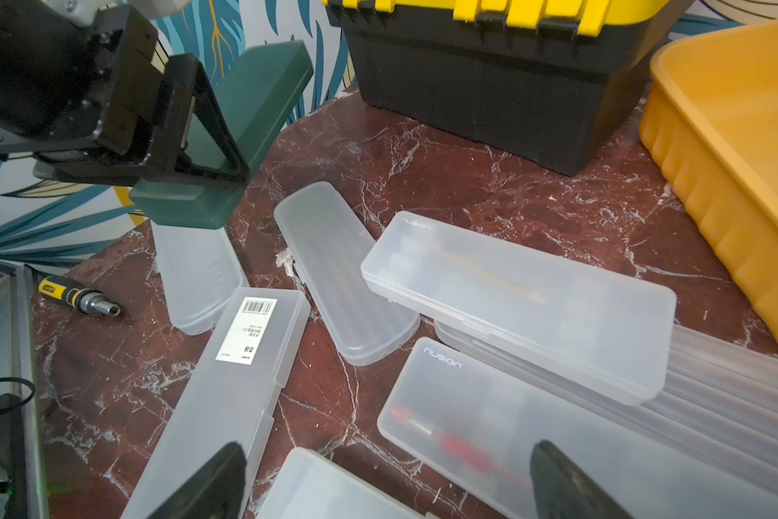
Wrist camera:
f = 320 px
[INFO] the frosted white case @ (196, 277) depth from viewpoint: 12.6 inches
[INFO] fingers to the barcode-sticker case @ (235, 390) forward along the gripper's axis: 4.3 inches
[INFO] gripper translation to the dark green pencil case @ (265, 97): Left 3.9 inches, then up 3.7 inches, then forward 8.9 inches
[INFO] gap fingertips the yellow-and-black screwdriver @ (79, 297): 15.6 inches
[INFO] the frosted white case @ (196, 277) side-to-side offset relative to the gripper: Left 7.6 inches
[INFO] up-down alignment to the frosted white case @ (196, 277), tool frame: Down 2.2 inches
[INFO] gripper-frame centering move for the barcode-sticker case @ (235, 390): Left 4.4 inches, then down 3.4 inches
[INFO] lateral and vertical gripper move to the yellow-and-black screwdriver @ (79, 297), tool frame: Left 12.6 inches, then down 3.0 inches
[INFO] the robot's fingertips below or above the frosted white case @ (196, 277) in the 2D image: Below
